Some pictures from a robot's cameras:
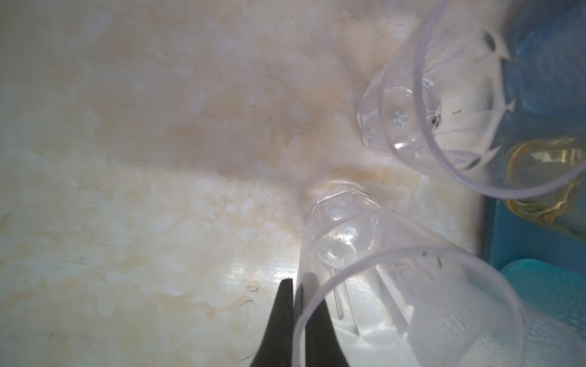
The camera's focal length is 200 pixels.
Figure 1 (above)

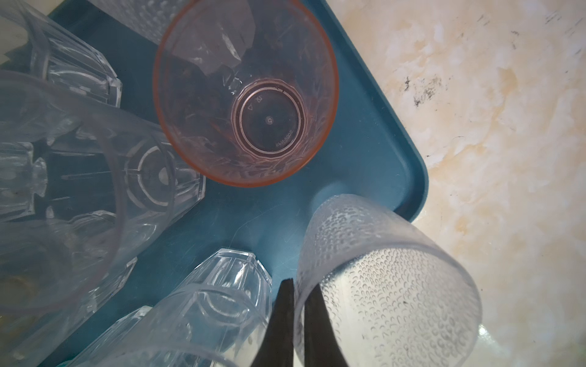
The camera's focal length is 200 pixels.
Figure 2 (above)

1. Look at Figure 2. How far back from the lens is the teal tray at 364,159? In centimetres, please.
The depth is 16.4 centimetres.
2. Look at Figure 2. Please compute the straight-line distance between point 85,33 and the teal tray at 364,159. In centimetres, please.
Looks like 22.8 centimetres.
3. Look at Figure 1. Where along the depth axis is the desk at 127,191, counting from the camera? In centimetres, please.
I'd estimate 15.6 centimetres.
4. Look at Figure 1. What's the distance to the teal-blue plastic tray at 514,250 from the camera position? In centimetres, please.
17.3 centimetres, roughly.
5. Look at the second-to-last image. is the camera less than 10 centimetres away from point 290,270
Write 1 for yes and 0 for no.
0
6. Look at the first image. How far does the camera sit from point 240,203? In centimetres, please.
About 16.1 centimetres from the camera.
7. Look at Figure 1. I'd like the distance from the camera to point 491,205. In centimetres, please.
Roughly 16.8 centimetres from the viewpoint.
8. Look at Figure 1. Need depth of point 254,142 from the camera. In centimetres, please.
Roughly 15.7 centimetres.
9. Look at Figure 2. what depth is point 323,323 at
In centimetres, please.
Close to 6.8 centimetres.
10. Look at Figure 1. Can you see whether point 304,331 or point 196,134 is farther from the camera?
Point 196,134 is more distant.
